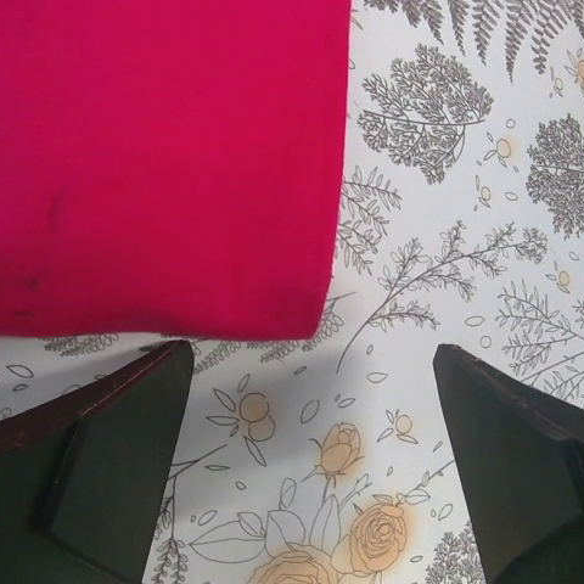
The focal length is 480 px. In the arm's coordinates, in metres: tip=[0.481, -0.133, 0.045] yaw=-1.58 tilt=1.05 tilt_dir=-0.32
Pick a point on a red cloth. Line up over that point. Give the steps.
Red cloth: at (140, 151)
Going straight down, the gripper lands at: (283, 352)
Gap right in the image ~ -0.053 m
Gap up in the image ~ 0.058 m
Image right, in the arm's axes = (cos(yaw), sin(yaw)) = (cos(-1.58), sin(-1.58)) = (-0.009, -1.000)
Image up, in the arm's axes = (-sin(yaw), cos(yaw)) = (1.000, -0.009)
Move = gap right * image right + gap up * image up = -0.053 * (-0.009, -1.000) + 0.058 * (1.000, -0.009) = (0.058, 0.052) m
New position = tip + move = (0.481, -0.133) + (0.058, 0.052) = (0.539, -0.081) m
Length of the move = sqrt(0.058**2 + 0.052**2) = 0.078 m
Lined up to begin with (within 0.02 m)? 0.078 >= 0.02, so no
